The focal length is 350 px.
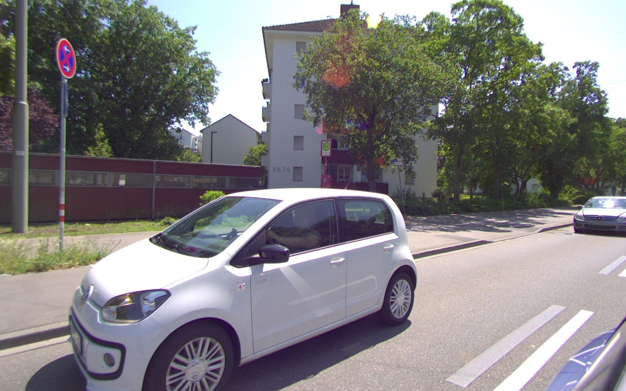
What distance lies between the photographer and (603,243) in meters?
10.8

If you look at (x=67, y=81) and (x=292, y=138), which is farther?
(x=292, y=138)

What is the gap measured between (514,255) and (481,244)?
61.9 inches

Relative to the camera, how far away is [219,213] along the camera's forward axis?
3.86m

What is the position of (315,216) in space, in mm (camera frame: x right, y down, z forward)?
(18, 213, 3686)

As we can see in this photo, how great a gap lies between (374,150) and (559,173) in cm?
2532

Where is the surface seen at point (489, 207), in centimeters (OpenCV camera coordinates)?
(1106, 74, 2246)

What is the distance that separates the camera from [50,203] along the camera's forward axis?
11552mm

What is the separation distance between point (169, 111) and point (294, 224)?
41527 millimetres

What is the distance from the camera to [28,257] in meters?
5.66

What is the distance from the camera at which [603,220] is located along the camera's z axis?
13426 mm

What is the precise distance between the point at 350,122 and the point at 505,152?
11.0 m

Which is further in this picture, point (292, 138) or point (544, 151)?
point (544, 151)

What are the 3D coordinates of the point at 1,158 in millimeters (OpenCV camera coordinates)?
(-9906, -1123, 10746)

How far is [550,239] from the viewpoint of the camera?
1181cm

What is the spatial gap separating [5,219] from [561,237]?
1820cm

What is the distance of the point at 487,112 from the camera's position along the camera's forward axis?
872 inches

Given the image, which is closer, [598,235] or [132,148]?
[598,235]

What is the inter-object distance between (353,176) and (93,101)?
2785 cm

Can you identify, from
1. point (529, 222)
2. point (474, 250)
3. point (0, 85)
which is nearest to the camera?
point (474, 250)

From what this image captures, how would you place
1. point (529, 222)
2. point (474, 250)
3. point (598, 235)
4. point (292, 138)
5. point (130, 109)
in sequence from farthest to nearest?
point (130, 109)
point (292, 138)
point (529, 222)
point (598, 235)
point (474, 250)

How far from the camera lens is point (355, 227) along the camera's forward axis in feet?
14.7

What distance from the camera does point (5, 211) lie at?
1085cm
